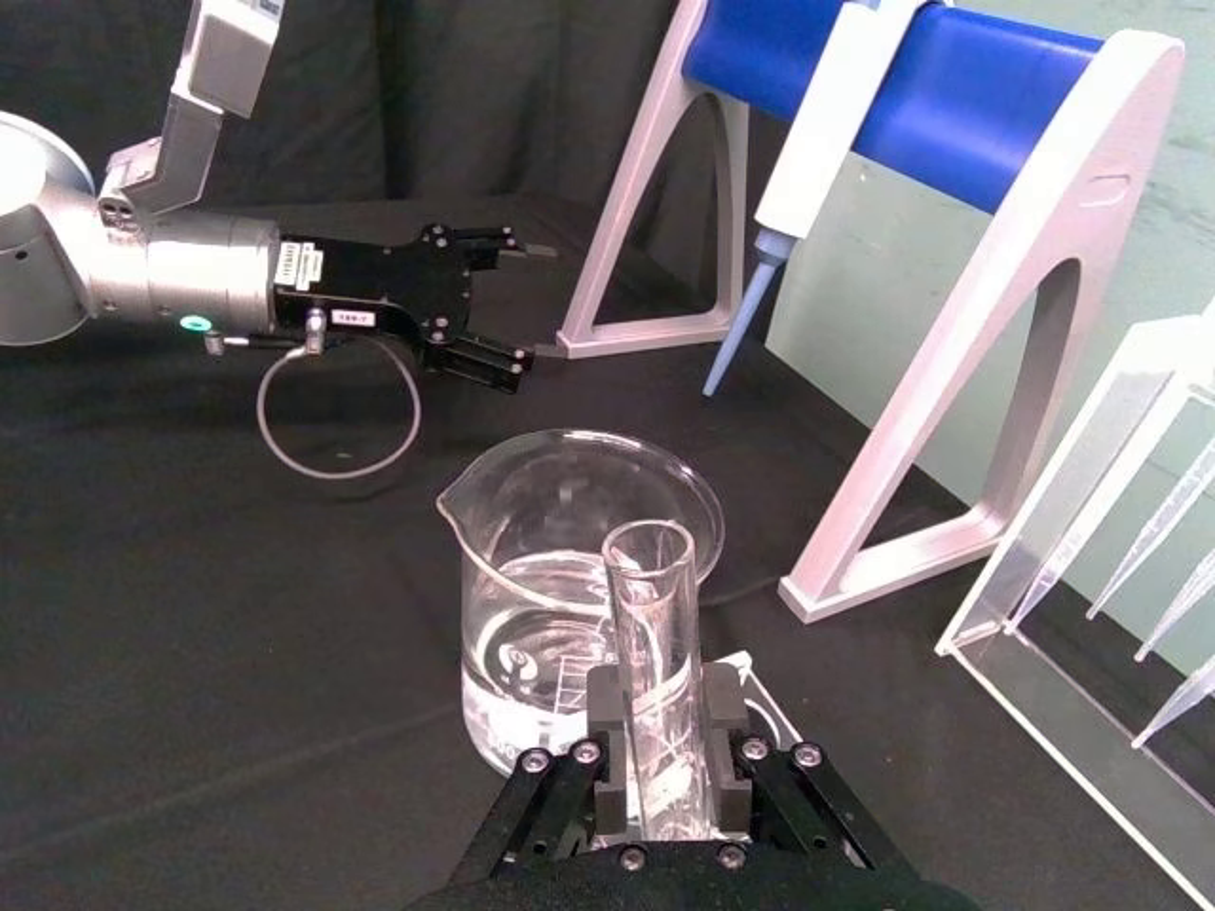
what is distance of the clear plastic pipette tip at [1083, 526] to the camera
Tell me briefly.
About 32.7 centimeters.
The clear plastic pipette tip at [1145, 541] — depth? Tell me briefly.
The depth is 30.5 centimeters.
